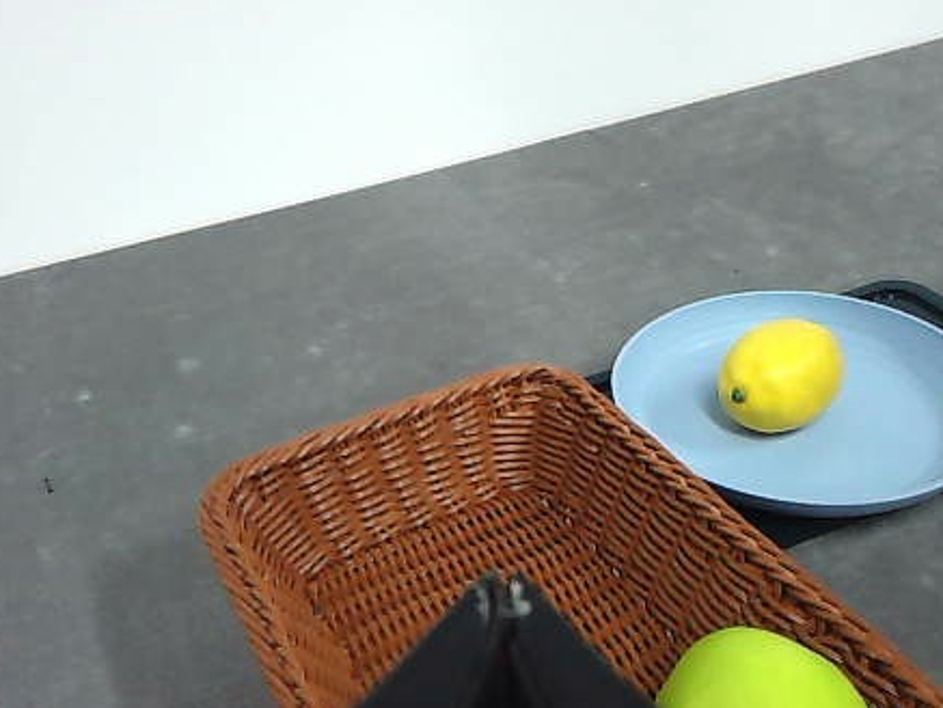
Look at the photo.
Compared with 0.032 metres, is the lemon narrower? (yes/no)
no
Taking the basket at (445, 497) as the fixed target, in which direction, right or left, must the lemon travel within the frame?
left
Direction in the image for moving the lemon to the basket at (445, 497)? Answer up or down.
down
